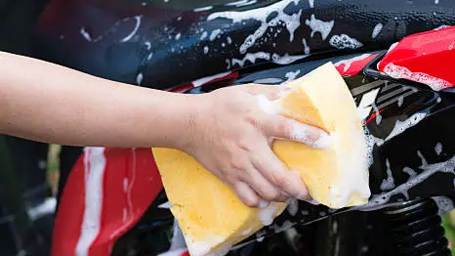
(1) How far should the jaws open to grab the yellow sponge at (313, 166)?
1) 0.110 metres
2) 0.159 metres
Solution: 1)
(2) Along its longest axis, how long is the yellow sponge at (313, 166)?
1) 0.190 metres
2) 0.104 metres
Solution: 1)
(3) Tell me the distance from the viewpoint to the yellow sponge at (313, 166).
1) 0.297 metres
2) 1.131 metres
3) 2.205 metres
4) 0.580 metres
Solution: 2)
